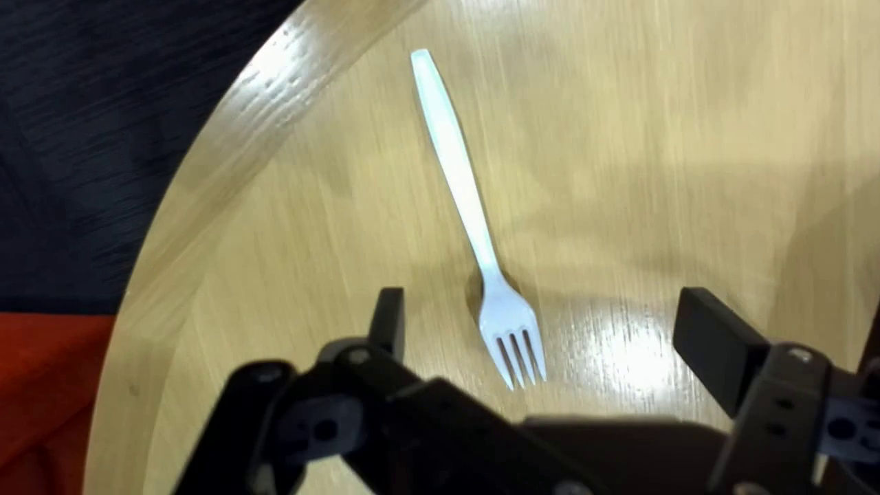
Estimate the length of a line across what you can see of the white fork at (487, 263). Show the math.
Real size ~ 15.6 cm
Edges: (416, 50), (526, 379)
Size in the image = sqrt((526 - 416)**2 + (379 - 50)**2) = 347 px
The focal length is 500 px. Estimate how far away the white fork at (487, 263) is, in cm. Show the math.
Depth = focal length * real size / size in the image = 500 * 15.6 / 347 = 22.5 cm
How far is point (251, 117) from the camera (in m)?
0.22
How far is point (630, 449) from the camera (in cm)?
8.9
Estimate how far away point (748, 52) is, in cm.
20.6
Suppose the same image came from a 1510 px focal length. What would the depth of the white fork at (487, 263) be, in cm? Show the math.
Depth = focal length * real size / size in the image = 1510 * 15.6 / 347 = 67.9 cm
